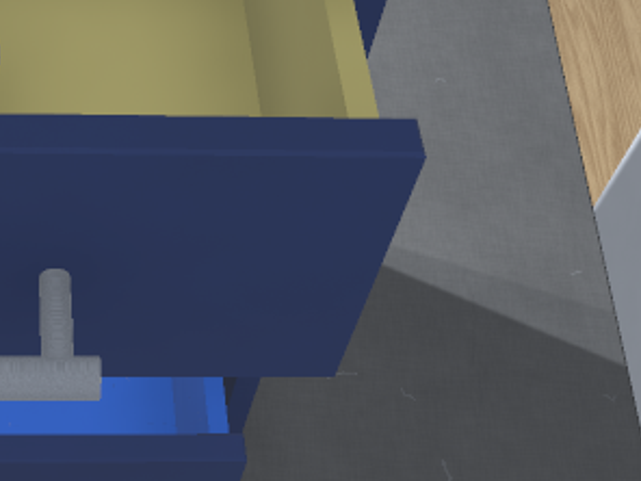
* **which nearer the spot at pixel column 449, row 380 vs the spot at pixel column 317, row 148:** The spot at pixel column 317, row 148.
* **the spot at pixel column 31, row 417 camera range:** 623 mm.
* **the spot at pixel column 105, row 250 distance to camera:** 336 mm.
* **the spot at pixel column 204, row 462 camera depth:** 521 mm.
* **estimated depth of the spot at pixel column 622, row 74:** 1775 mm.
